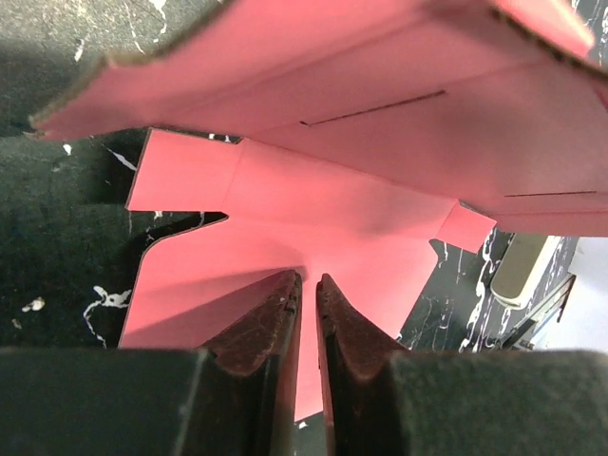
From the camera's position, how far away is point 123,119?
8.7 cm

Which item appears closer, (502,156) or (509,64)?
(509,64)

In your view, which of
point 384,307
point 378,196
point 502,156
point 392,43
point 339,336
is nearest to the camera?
point 392,43

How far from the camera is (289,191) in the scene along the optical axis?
0.136 metres

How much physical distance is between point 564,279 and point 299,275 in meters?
0.648

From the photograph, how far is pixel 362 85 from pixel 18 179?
0.252 feet

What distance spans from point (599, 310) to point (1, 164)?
2.642 feet

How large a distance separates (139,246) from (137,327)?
2.4cm

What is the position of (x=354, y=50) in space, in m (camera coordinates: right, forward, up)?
(0.008, 0.063, 0.027)

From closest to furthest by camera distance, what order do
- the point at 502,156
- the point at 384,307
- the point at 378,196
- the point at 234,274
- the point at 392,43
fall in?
the point at 392,43
the point at 502,156
the point at 234,274
the point at 378,196
the point at 384,307

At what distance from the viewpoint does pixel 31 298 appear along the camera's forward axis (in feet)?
0.330

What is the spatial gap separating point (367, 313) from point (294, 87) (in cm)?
15.2

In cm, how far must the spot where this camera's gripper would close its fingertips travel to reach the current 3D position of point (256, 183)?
4.3

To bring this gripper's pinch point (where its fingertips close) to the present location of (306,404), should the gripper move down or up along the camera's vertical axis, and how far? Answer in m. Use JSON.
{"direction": "down", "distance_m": 0.068}

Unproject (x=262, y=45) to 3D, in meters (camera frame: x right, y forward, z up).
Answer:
(-0.006, 0.061, 0.027)

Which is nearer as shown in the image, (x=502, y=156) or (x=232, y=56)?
(x=232, y=56)

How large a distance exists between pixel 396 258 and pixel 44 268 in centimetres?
15.0

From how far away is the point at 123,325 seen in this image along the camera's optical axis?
120 millimetres

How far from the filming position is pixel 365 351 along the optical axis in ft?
0.254

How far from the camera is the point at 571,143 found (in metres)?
0.096

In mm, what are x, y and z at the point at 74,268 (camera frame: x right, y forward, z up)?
(-59, 105, -10)

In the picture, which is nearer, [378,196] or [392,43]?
[392,43]

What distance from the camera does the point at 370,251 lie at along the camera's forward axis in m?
0.185

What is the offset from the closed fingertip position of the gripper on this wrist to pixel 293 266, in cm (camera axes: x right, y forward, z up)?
(-0.5, 0.6, 0.5)

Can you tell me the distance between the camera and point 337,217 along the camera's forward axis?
0.519 feet

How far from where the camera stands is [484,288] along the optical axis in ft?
1.159

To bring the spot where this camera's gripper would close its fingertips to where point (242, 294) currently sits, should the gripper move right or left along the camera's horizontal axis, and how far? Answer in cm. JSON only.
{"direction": "left", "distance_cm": 2.2}
